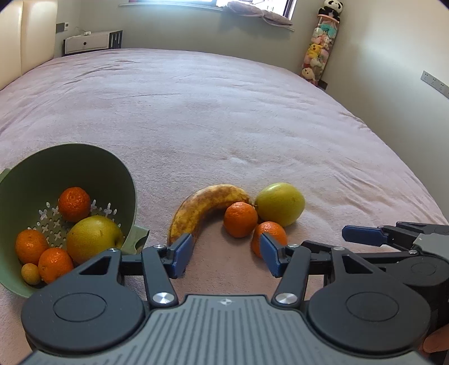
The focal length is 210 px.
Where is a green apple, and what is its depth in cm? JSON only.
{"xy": [281, 203], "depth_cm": 25.7}
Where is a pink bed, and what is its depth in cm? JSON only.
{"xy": [224, 112], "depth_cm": 51.5}
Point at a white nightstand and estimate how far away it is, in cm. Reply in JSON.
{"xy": [86, 42], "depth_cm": 112.4}
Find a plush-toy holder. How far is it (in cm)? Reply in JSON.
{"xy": [319, 53], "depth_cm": 174.5}
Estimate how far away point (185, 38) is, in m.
1.637
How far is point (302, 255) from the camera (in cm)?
9.8
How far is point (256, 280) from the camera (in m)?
0.221
